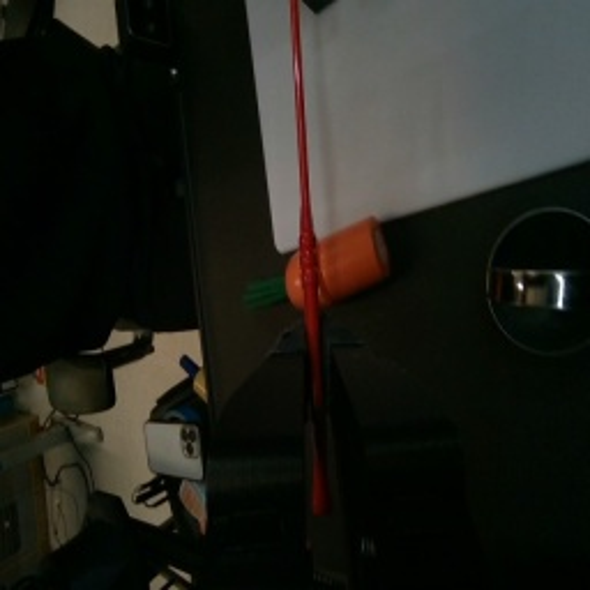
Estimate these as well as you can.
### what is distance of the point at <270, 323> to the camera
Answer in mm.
Looks like 314 millimetres.

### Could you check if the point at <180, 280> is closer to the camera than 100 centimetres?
yes

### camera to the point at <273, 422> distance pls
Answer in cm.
Roughly 7.9 centimetres from the viewpoint.

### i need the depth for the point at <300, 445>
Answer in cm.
Depth: 7.3 centimetres.

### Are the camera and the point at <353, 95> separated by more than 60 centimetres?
no

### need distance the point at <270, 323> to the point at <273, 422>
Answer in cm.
Straight line: 23.6 centimetres.

